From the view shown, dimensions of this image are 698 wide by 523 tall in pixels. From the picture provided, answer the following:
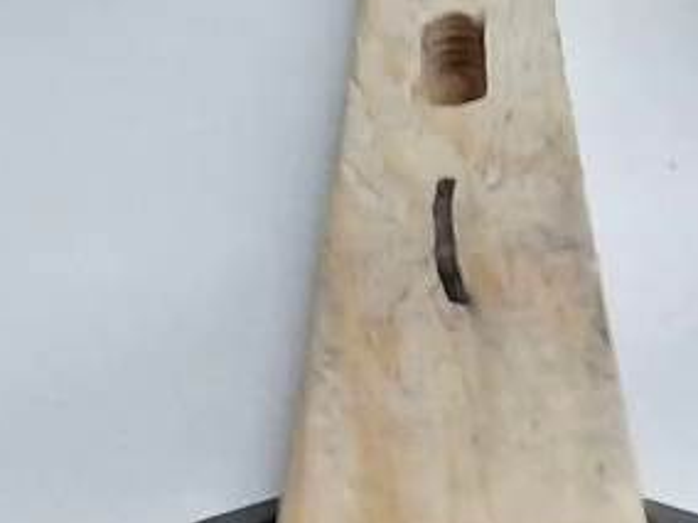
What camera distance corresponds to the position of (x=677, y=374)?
0.11 metres

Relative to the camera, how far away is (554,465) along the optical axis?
3.12 inches

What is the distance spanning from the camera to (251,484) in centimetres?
10.2

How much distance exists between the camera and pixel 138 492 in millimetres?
103

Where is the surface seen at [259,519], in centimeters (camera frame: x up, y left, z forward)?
(-2.9, 1.0, 8.1)

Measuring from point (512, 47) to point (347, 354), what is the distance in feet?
0.24

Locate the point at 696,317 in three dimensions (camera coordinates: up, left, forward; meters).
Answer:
(-0.009, -0.058, 0.119)

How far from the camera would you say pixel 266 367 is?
118 millimetres

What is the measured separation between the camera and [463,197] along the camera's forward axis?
0.366ft

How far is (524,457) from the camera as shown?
3.16 inches

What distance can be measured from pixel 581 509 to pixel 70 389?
0.08 m

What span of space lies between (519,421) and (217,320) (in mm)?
60

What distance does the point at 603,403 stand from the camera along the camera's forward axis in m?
0.08

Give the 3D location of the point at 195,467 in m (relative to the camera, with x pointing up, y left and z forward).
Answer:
(-0.029, 0.022, 0.105)

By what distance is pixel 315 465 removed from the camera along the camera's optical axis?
0.08m

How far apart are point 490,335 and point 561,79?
0.06 meters
